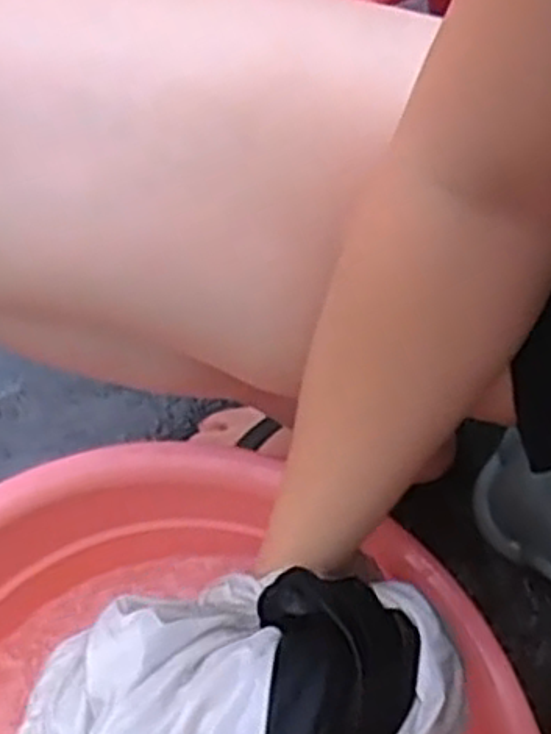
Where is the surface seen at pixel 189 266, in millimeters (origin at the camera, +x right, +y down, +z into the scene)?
(-36, -43, 398)

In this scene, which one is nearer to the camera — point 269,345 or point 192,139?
point 192,139

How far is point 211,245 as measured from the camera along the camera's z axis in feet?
1.297

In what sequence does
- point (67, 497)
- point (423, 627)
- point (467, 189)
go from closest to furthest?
point (467, 189), point (423, 627), point (67, 497)

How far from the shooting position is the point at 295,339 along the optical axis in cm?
43.3

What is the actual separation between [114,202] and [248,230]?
0.191 feet

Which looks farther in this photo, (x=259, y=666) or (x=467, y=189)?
(x=259, y=666)

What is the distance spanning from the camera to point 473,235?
340mm

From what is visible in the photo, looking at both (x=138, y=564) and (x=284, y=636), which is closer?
(x=284, y=636)

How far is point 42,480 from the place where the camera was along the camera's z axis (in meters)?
0.599

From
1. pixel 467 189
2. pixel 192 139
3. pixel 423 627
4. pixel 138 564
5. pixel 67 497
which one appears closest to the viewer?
pixel 467 189

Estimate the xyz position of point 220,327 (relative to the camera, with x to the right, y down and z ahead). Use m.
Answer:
(-0.024, -0.019, 0.421)

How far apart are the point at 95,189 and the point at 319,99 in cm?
10.1

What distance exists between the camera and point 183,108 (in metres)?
0.369

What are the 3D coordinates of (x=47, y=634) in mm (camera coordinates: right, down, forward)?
(-156, 183, 682)

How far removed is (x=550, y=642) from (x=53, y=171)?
19.64 inches

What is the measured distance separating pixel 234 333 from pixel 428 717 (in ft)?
0.597

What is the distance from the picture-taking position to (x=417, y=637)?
0.419 m

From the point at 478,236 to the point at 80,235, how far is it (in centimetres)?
15.7

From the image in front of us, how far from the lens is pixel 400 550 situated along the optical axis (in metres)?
0.557

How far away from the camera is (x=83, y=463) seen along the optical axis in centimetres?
59.9

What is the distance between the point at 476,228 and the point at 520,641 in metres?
0.432

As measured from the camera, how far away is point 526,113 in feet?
1.001
